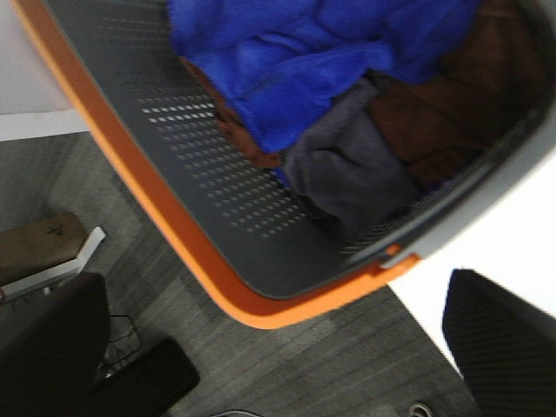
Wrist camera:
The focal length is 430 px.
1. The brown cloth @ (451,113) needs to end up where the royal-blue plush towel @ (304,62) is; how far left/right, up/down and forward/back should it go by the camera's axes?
Left by 4 inches / up by 2 inches / forward by 0 inches.
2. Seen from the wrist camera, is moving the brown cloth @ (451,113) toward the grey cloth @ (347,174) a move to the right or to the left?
Left.
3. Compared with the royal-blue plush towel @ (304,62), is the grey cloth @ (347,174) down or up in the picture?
Down.
